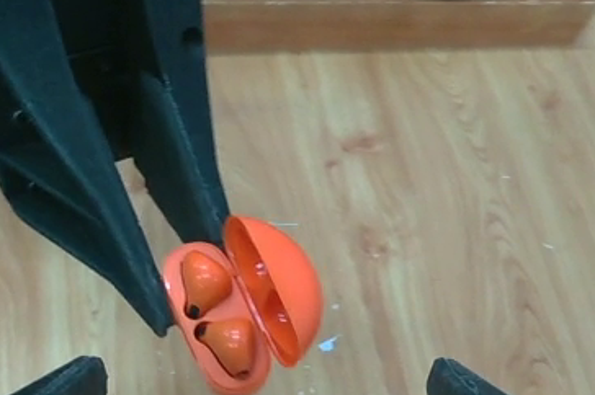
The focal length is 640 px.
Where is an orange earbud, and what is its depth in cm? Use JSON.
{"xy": [205, 278], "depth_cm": 18.1}
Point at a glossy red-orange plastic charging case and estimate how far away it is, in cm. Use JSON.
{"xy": [277, 291], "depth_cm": 17.6}
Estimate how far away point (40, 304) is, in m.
0.399
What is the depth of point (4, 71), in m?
0.166
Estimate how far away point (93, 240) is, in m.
0.211
